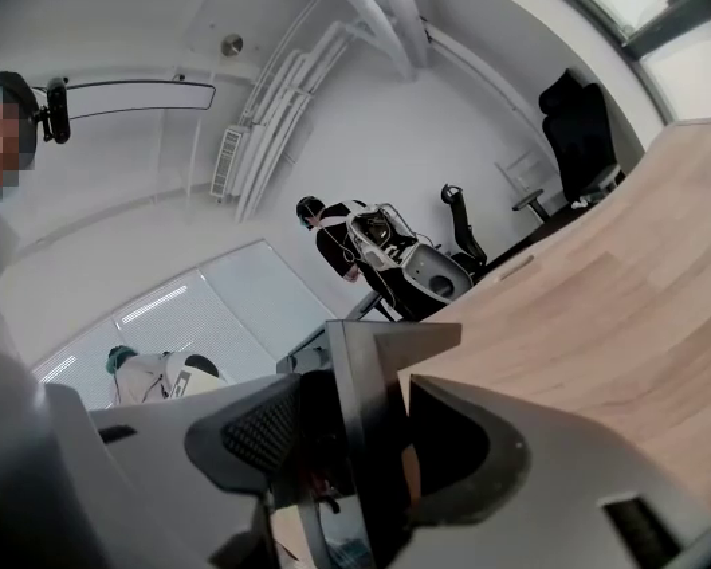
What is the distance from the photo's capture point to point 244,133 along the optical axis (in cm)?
163.8

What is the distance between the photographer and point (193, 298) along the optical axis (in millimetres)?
1816

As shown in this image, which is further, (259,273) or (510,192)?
(259,273)

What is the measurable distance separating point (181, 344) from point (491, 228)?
3.197 m

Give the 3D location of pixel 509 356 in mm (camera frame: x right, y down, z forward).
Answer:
(263, 125, 294)

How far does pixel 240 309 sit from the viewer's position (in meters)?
2.104

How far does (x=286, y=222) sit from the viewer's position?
2755 millimetres

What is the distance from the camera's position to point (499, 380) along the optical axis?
0.274m

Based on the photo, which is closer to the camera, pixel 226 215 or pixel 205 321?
pixel 205 321

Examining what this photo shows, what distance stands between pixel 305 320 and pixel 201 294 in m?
1.268

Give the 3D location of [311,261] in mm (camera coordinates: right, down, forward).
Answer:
(-615, -330, 2813)

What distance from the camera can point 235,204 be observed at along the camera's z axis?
2.652m

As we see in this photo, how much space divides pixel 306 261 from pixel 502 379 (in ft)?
9.163

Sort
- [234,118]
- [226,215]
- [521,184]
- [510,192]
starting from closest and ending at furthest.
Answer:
[521,184]
[510,192]
[234,118]
[226,215]

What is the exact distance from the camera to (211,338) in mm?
1752

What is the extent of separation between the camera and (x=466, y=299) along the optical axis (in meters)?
0.563

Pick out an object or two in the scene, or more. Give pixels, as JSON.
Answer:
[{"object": "telephone", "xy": [360, 376]}]

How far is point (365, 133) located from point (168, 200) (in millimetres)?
2620
